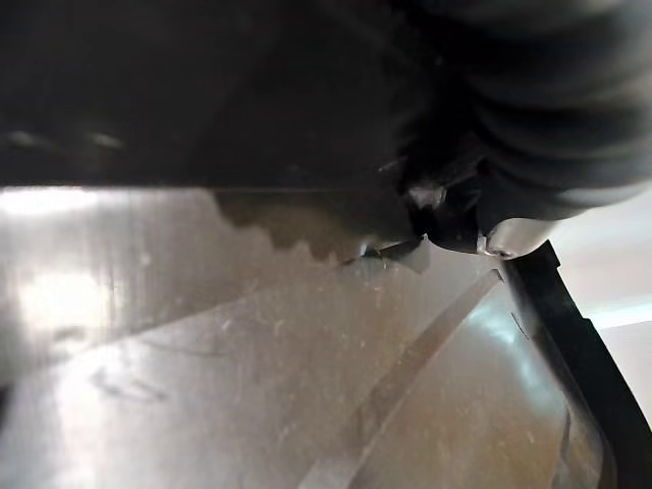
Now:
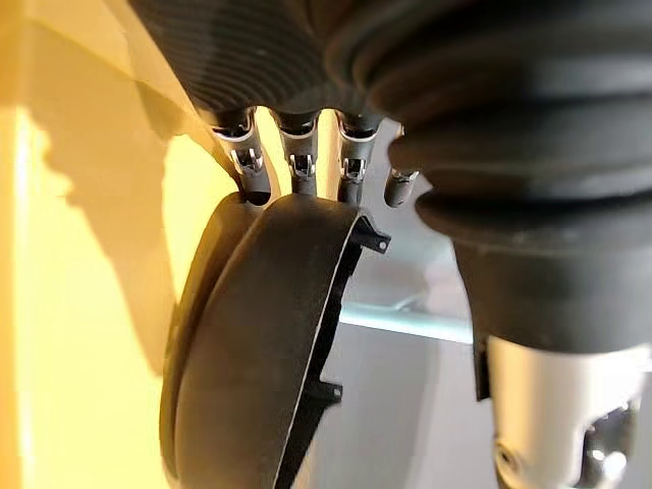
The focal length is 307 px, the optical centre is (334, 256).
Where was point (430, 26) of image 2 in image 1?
on the gripper
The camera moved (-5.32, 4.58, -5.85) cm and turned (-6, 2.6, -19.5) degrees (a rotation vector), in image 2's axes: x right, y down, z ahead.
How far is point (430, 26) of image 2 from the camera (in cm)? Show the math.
In image 1: it moves with the camera, so can't triangulate
Depth by eye: about 4.3 cm
